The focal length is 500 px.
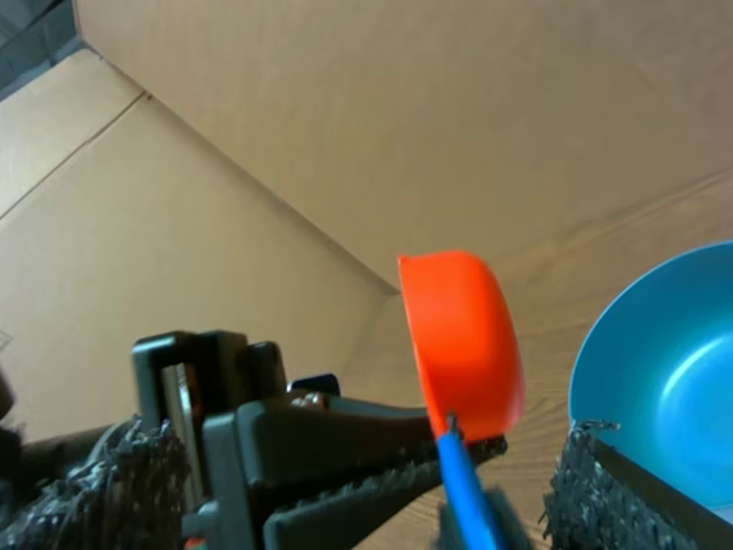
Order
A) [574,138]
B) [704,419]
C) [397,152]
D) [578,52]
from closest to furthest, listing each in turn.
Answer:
1. [704,419]
2. [578,52]
3. [574,138]
4. [397,152]

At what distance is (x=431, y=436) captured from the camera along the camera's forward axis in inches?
5.90

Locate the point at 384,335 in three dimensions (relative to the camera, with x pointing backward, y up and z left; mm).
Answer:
(-995, -120, -36)

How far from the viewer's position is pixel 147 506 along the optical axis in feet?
0.26

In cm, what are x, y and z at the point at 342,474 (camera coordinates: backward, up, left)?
(-14.1, -5.7, 0.7)

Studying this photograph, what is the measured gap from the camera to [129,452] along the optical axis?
0.264ft

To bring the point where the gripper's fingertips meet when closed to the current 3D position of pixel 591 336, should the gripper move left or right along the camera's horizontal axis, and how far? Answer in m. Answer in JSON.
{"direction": "right", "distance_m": 0.160}

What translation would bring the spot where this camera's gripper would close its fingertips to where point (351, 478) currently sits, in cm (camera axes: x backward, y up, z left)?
(-4.8, -2.4, 0.6)

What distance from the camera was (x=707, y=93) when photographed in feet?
1.42

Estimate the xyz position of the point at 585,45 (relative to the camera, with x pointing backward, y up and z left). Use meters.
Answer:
(-0.449, 0.212, -0.202)

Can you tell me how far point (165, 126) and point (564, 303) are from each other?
838 mm

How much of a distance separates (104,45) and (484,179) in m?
0.66

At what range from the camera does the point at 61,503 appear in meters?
0.07

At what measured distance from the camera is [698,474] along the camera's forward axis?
0.30 m

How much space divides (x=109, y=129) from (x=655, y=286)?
99.6 centimetres

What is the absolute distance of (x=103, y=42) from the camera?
814 mm

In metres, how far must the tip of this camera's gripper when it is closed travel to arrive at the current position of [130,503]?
0.04

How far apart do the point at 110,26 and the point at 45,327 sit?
0.51 meters

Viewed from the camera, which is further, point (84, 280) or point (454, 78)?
point (84, 280)

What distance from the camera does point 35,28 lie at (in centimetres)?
291.5

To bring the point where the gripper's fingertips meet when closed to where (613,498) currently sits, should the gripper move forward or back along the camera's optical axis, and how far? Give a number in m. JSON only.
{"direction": "back", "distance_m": 0.021}

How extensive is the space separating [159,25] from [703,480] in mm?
814

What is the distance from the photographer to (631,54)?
43.7 centimetres

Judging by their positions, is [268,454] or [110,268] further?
[110,268]

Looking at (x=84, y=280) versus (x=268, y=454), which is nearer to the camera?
(x=268, y=454)

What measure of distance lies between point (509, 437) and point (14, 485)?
462 millimetres

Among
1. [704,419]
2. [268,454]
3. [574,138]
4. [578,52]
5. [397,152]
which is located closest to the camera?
[268,454]
